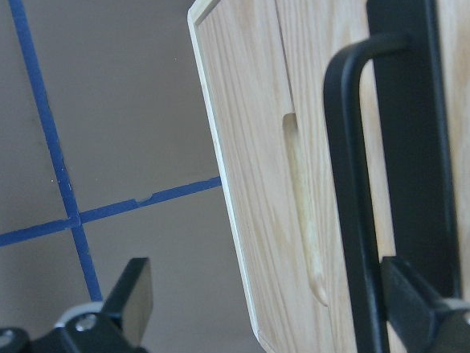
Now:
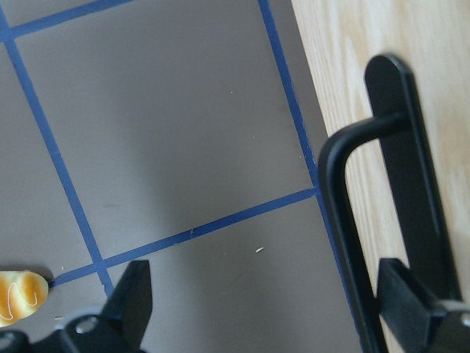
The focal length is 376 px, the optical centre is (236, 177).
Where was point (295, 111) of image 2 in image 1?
[48, 125]
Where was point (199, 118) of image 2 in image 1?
out of view
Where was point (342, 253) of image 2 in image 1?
moved
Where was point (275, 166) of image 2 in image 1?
[18, 189]
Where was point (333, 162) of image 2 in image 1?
moved
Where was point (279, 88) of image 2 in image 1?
[29, 96]
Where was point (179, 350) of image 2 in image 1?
out of view
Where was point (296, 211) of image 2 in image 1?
[43, 246]
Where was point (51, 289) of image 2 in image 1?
out of view
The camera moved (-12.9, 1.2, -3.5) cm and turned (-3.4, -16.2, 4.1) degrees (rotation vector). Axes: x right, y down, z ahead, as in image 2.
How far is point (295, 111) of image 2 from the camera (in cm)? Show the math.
Match in image 1: (48, 125)
Lens distortion: small
With the camera's turn undone = (48, 125) rotated by (3.4, 16.2, -4.1) degrees = (163, 117)
Parallax in x = 163 − 295 = -132 px
Pixels from centre = 163 − 236 = -73 px
Depth = (focal length × move right − pixels from centre × move ahead) ÷ parallax = (376 × (-12.9) − (-73) × (-3.5)) ÷ (-132) = (-4850.4 − 255.5) ÷ (-132) = -5105.9 ÷ (-132) = 38.7 cm
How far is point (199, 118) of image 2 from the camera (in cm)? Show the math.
Match in image 1: out of view, so can't triangulate
Depth ≈ 37.7 cm
